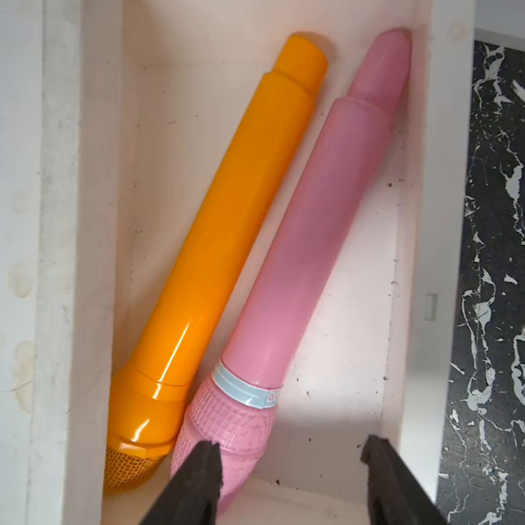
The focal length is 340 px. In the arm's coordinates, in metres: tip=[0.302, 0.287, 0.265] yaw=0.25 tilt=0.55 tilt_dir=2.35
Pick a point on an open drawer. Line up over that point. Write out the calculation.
Open drawer: at (433, 219)
Spot straight below the gripper: (346, 366)
Error right in the image ≈ 0.038 m
Error up in the image ≈ 0.065 m
Image right, in the arm's axes = (cos(yaw), sin(yaw)) = (cos(0.25), sin(0.25)) = (0.969, 0.247)
Image up, in the arm's axes = (-sin(yaw), cos(yaw)) = (-0.247, 0.969)
Move = error right * image right + error up * image up = 0.038 * (0.969, 0.247) + 0.065 * (-0.247, 0.969) = (0.021, 0.072) m
Target = tip + move = (0.302, 0.287) + (0.021, 0.072) = (0.323, 0.359) m
Distance to move = sqrt(0.021^2 + 0.072^2) = 0.075 m
Lined up already (within 0.02 m)? 0.075 >= 0.02, so no
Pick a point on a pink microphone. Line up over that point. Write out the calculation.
Pink microphone: at (294, 251)
Spot straight below the gripper: (346, 366)
Error right in the image ≈ -0.020 m
Error up in the image ≈ 0.057 m
Image right, in the arm's axes = (cos(yaw), sin(yaw)) = (cos(0.25), sin(0.25)) = (0.969, 0.247)
Image up, in the arm's axes = (-sin(yaw), cos(yaw)) = (-0.247, 0.969)
Move = error right * image right + error up * image up = -0.020 * (0.969, 0.247) + 0.057 * (-0.247, 0.969) = (-0.033, 0.050) m
Target = tip + move = (0.302, 0.287) + (-0.033, 0.050) = (0.269, 0.337) m
Distance to move = sqrt((-0.033)^2 + 0.050^2) = 0.060 m
Lined up already (within 0.02 m)? 0.060 >= 0.02, so no
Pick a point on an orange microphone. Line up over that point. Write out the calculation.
Orange microphone: at (221, 229)
Spot straight below the gripper: (346, 366)
Error right in the image ≈ -0.057 m
Error up in the image ≈ 0.067 m
Image right, in the arm's axes = (cos(yaw), sin(yaw)) = (cos(0.25), sin(0.25)) = (0.969, 0.247)
Image up, in the arm's axes = (-sin(yaw), cos(yaw)) = (-0.247, 0.969)
Move = error right * image right + error up * image up = -0.057 * (0.969, 0.247) + 0.067 * (-0.247, 0.969) = (-0.072, 0.051) m
Target = tip + move = (0.302, 0.287) + (-0.072, 0.051) = (0.230, 0.338) m
Distance to move = sqrt((-0.072)^2 + 0.051^2) = 0.088 m
Lined up already (within 0.02 m)? 0.088 >= 0.02, so no
